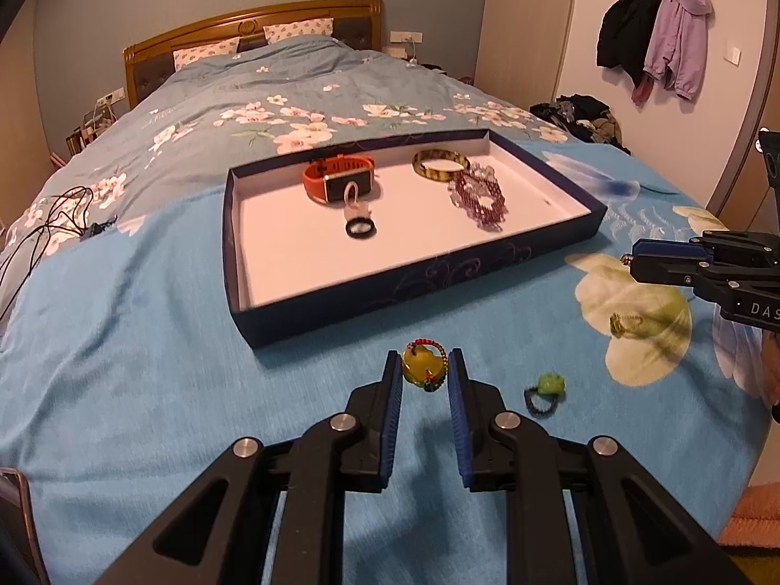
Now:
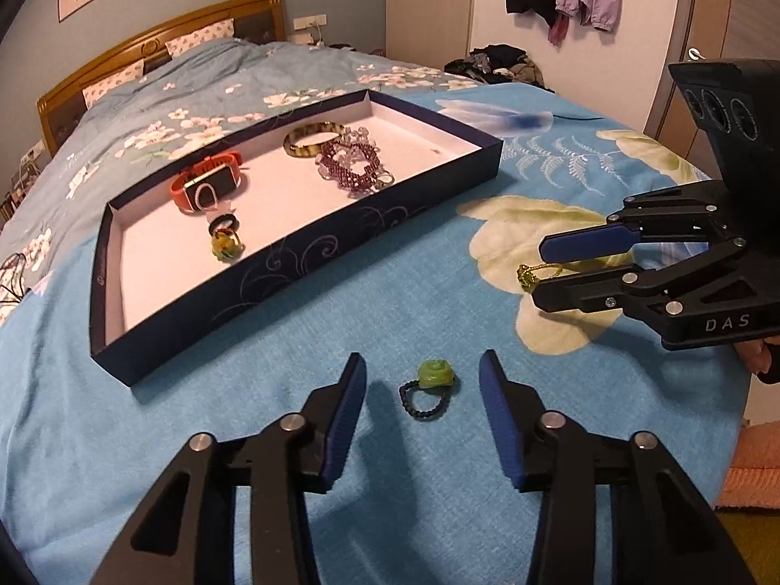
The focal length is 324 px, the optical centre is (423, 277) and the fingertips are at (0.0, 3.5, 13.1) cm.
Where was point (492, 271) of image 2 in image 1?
[590, 313]
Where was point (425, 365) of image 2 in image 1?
[545, 375]
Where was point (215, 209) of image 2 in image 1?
[355, 207]
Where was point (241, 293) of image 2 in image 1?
[395, 291]
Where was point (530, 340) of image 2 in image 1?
[614, 372]
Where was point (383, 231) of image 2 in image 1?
[511, 265]
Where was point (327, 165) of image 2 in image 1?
[460, 193]
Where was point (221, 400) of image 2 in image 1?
[364, 377]
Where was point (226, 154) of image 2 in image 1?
[360, 157]
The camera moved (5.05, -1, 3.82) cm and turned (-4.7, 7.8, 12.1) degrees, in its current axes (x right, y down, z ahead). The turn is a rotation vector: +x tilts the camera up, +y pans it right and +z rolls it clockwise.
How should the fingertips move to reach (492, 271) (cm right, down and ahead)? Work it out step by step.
In image 1: (590, 313)
Lens distortion: too large to triangulate
Depth ≈ 17.9 cm
Right of the camera = (x - centre x) × depth / focal length = (492 - 423) × 17.9 / 324 = 3.8 cm
Down from the camera = (y - centre y) × depth / focal length = (271 - 277) × 17.9 / 324 = -0.3 cm
Offset = (right, down, depth) - fingertips = (3.8, -0.3, 17.9) - (0.0, 3.5, 13.1) = (3.8, -3.8, 4.8) cm
Between the fingers? no
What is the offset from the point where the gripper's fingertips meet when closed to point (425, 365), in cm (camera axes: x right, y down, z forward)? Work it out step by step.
In image 1: (545, 375)
Lens distortion: too large to triangulate
Depth ≈ 13.1 cm
Right of the camera = (x - centre x) × depth / focal length = (425 - 423) × 13.1 / 324 = 0.1 cm
Down from the camera = (y - centre y) × depth / focal length = (365 - 277) × 13.1 / 324 = 3.6 cm
Offset = (right, down, depth) - fingertips = (0.1, 3.6, 13.1) - (0.0, 3.5, 13.1) = (0.1, 0.1, 0.0) cm
Between the fingers? yes
